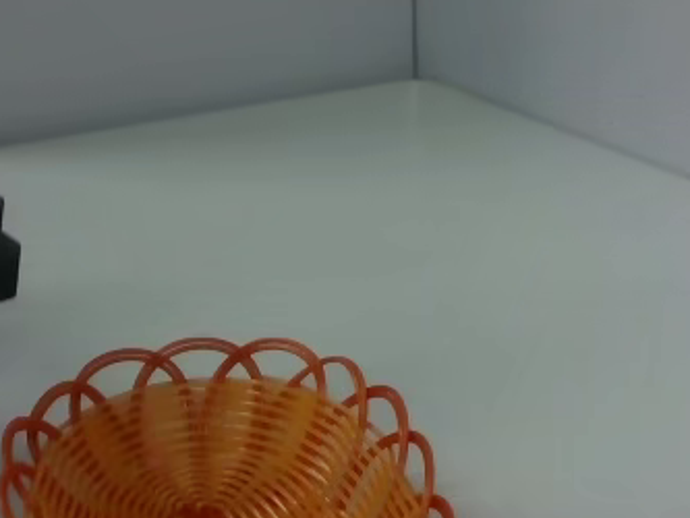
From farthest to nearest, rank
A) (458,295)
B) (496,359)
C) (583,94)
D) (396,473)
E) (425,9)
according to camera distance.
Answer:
(425,9) → (583,94) → (458,295) → (496,359) → (396,473)

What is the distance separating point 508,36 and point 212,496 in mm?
535

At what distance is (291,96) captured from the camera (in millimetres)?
966

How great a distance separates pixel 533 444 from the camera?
0.465m

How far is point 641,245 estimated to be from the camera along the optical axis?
0.646 m

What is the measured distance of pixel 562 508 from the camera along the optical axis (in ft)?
1.391

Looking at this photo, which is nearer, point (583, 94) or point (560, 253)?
point (560, 253)

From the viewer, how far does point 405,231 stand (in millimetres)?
684

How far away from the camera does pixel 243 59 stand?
3.084 ft

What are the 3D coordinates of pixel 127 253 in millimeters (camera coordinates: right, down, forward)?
(-117, -3, 669)

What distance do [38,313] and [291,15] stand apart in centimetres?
41.7

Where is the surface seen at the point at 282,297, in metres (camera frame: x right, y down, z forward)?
(-0.030, 0.019, 0.605)

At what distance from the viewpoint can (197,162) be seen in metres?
0.820

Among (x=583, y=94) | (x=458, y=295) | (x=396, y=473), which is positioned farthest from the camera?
(x=583, y=94)

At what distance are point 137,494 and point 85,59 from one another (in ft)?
1.760

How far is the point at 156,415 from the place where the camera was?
439 mm

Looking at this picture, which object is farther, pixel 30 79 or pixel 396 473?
pixel 30 79

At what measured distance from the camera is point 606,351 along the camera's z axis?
1.755ft

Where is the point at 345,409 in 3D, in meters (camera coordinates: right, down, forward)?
(0.000, 0.050, 0.416)

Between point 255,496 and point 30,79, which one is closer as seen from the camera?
point 255,496

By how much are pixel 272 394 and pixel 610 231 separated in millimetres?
288

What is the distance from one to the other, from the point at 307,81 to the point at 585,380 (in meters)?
0.508

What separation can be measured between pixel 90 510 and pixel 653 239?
0.363 metres
